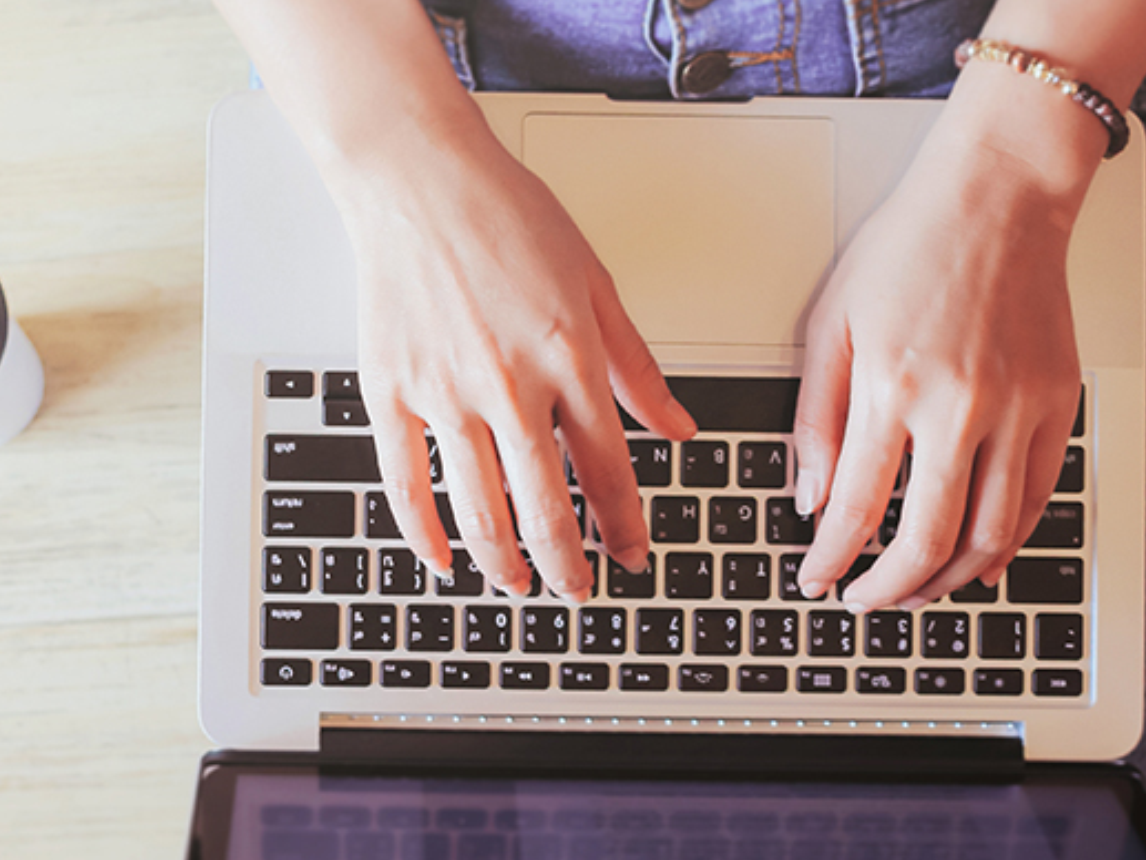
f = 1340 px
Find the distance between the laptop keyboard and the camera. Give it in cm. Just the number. 44.9
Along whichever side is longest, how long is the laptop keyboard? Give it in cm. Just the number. 27.7
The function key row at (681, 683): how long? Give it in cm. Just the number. 27.3
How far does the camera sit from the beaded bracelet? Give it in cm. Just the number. 43.5
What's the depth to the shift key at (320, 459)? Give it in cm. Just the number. 45.0
